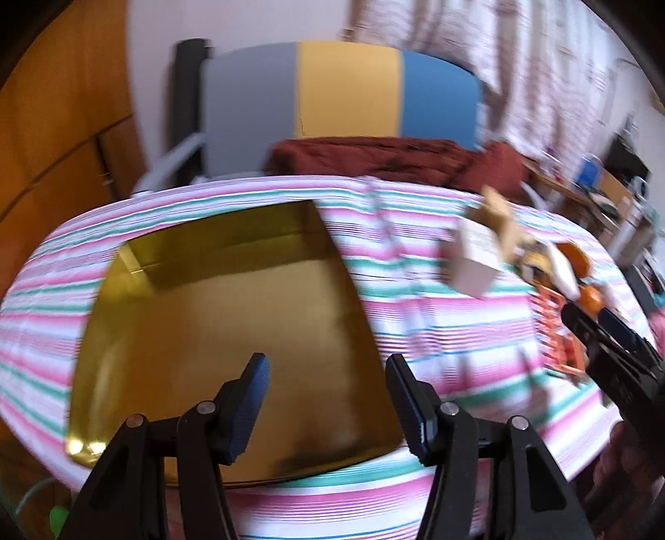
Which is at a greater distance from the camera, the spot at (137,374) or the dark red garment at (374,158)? I'd go with the dark red garment at (374,158).
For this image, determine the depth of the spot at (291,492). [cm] It's 15.2cm away.
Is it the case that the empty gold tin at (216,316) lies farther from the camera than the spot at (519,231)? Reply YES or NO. NO
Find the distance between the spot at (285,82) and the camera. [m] About 0.679m from the camera.
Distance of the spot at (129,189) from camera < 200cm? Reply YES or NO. YES
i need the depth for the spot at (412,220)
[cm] I'd say 37.9cm.
